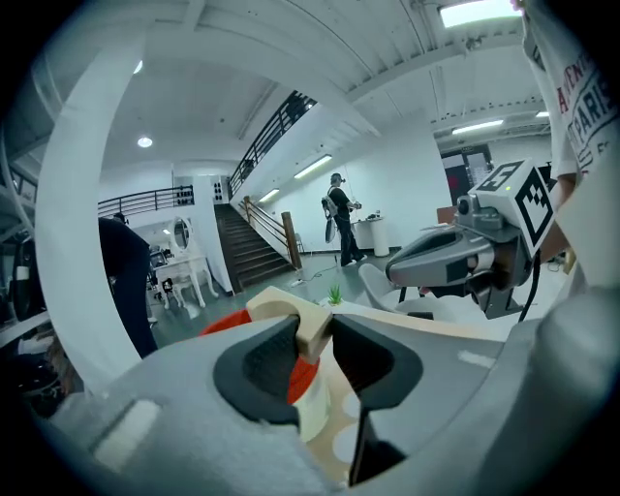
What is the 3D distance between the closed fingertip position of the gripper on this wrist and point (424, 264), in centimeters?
10.2

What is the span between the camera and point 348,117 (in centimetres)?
176.8

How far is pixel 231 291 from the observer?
221.1cm

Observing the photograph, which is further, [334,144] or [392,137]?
[334,144]

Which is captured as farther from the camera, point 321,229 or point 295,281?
point 321,229

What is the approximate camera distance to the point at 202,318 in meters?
1.554

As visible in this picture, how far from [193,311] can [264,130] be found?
435.8cm

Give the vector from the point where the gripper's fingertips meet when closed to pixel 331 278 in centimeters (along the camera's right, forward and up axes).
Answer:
(29.6, 213.5, -50.6)

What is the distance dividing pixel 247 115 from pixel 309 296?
6.398 metres

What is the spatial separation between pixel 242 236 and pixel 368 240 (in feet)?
10.754

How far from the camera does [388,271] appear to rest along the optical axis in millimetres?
144

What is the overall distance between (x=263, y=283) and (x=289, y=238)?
1.068 meters

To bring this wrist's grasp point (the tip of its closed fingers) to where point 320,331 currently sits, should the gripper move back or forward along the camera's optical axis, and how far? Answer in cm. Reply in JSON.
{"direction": "back", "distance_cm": 2.2}

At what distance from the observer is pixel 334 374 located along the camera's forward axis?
0.251 meters

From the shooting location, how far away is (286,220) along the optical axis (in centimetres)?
306.4

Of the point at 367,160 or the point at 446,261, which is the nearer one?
the point at 446,261

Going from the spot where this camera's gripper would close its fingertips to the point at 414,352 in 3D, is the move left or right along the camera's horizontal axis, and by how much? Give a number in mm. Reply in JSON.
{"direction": "right", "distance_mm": 39}

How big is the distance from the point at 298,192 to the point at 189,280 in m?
3.638

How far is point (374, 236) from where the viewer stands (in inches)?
105.38

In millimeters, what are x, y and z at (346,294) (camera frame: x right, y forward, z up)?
(398, 1639, -613)

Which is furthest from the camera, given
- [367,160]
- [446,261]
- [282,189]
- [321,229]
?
[282,189]

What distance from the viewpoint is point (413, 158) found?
2142mm

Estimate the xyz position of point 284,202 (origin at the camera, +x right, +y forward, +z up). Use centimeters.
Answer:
(-99.2, 498.8, 141.8)

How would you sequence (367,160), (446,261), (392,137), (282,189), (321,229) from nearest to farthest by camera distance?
(446,261) → (392,137) → (367,160) → (321,229) → (282,189)

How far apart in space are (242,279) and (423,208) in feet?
11.910

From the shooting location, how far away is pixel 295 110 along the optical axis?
2.470 meters

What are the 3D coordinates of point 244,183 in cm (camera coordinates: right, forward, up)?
(-219.0, 427.3, 192.4)
